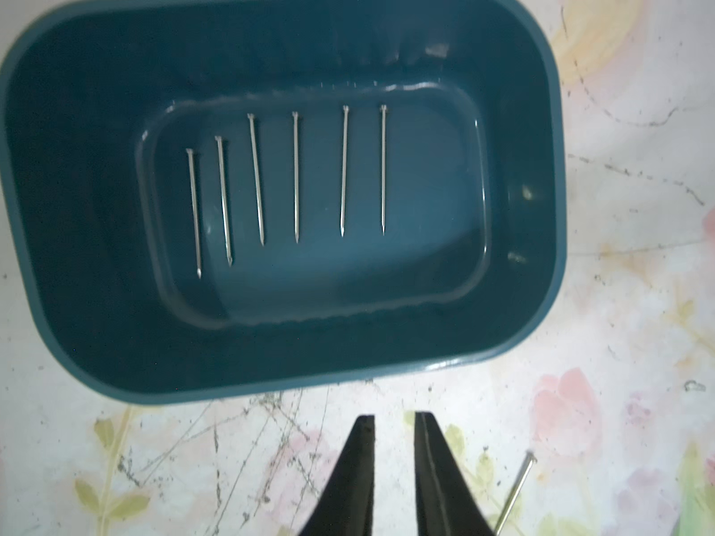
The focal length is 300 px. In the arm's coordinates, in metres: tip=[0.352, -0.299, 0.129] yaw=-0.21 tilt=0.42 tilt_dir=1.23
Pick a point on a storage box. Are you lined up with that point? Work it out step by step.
Storage box: at (87, 231)
Going straight down, the gripper lands at: (390, 369)
Gap right in the picture ≈ -0.154 m
Gap up in the picture ≈ 0.063 m
Picture right, in the arm's axes = (cos(yaw), sin(yaw)) = (cos(-0.21), sin(-0.21)) = (0.978, -0.208)
Picture up, in the arm's axes = (-sin(yaw), cos(yaw)) = (0.208, 0.978)
Move = gap right × picture right + gap up × picture up = -0.154 × (0.978, -0.208) + 0.063 × (0.208, 0.978) = (-0.138, 0.094) m
Target = tip + move = (0.352, -0.299) + (-0.138, 0.094) = (0.214, -0.205) m
Length of the move = √((-0.138)² + 0.094²) = 0.167 m
Lined up (within 0.02 m)? 0.167 ≥ 0.02, so no
